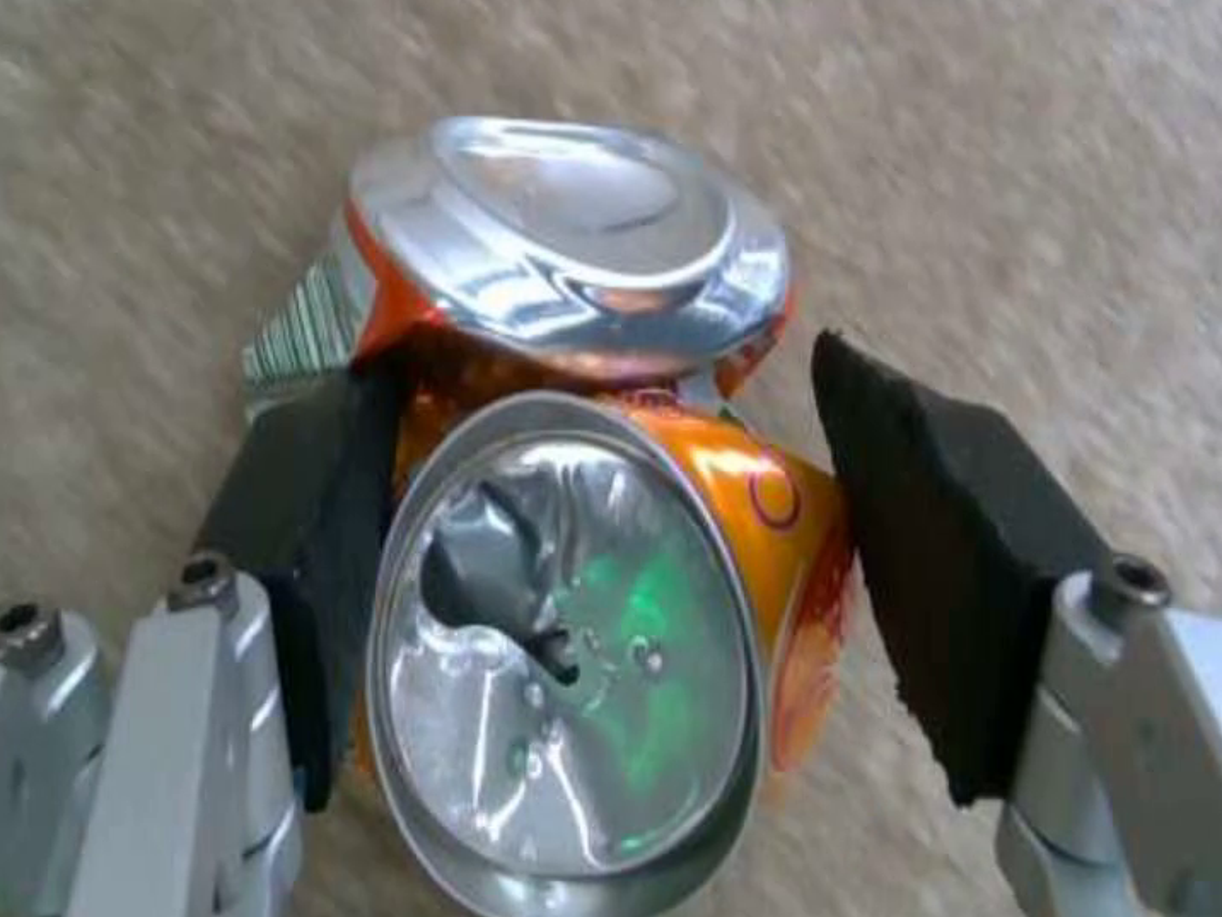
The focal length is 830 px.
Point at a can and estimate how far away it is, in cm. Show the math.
Position in the image: (570, 695)
Edge pixels: (384, 552), (774, 757)
Span in pixels = sqrt((774 - 384)**2 + (757 - 552)**2) = 441 px
Actual span ~ 5.7 cm
Depth = focal length * actual span / span in pixels = 830 * 5.7 / 441 = 10.7 cm
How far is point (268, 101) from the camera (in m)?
0.140
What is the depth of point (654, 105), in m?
0.162
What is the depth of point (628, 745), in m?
0.111
